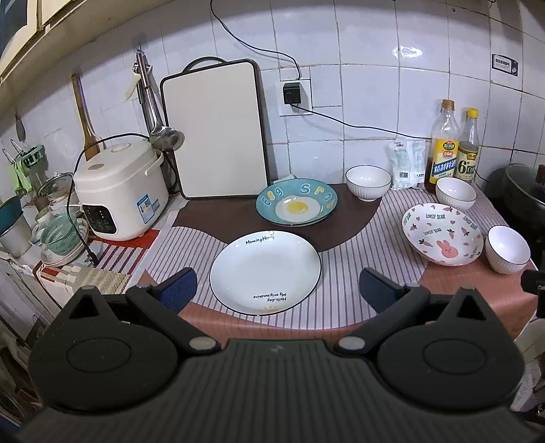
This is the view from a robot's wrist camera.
In this photo, of point [345, 191] and point [329, 46], the more distant one is point [345, 191].
The real-world distance between point [92, 203] and point [329, 46] is approximately 69.3 centimeters.
From the lens, point [92, 203] is about 51.1 centimeters away.
Seen from the camera, point [349, 104] lies at a depth of 58.5 centimeters.
The distance between the camera and point [111, 58] comes out to 55.0 centimeters.
Point [345, 191] and point [349, 104] sit about 23.1 centimeters from each other.
The estimated depth of point [150, 176] from the camera is 61.0 centimeters.
The picture puts point [474, 193] at a depth of 50.2 centimeters.
